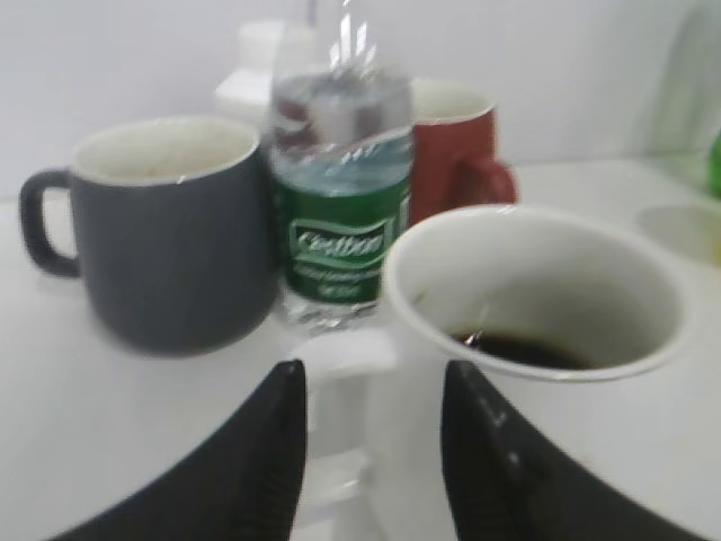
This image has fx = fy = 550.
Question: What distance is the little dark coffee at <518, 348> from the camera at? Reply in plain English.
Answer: The distance from the camera to the little dark coffee at <518, 348> is 204 mm.

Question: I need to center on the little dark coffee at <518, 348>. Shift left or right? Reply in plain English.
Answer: The little dark coffee at <518, 348> lies to the gripper's right.

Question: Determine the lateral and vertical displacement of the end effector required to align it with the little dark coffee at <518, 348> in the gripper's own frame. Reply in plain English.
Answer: To line the gripper up with the little dark coffee at <518, 348> in its own frame, it should move 55 mm to the right and 31 mm down.

